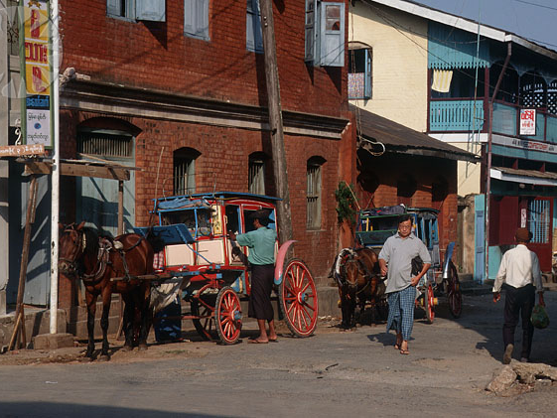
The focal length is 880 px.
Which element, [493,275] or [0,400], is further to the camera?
[493,275]

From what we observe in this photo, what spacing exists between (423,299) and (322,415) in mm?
10127

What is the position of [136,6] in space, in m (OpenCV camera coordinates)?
(-2.52, -3.60, 15.62)

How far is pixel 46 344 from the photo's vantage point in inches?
492

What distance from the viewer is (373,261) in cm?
1656

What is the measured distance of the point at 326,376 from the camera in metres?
10.5

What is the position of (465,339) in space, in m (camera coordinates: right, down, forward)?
(3.18, 2.22, 14.99)

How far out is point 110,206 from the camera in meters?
15.2

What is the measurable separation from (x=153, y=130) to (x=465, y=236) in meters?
16.7

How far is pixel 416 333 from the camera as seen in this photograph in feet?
51.9

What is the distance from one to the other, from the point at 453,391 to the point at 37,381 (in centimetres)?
458

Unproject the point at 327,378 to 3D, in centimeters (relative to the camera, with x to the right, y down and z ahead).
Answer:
(57, 199, 1033)

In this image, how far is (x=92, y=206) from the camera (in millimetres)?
14779

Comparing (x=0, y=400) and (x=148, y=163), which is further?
(x=148, y=163)

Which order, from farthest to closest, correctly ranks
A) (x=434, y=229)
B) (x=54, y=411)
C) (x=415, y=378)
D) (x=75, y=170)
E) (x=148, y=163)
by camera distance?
(x=434, y=229) > (x=148, y=163) > (x=75, y=170) > (x=415, y=378) > (x=54, y=411)

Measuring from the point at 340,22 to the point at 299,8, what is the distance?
1.12 metres

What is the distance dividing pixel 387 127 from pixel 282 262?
12.7 metres

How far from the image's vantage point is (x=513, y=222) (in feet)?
106

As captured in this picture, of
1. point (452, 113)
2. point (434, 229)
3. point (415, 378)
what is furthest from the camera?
point (452, 113)

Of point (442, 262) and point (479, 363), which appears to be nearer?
point (479, 363)

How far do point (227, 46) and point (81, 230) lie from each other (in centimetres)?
722

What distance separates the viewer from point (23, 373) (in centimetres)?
1022

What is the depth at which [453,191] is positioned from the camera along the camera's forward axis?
2808cm
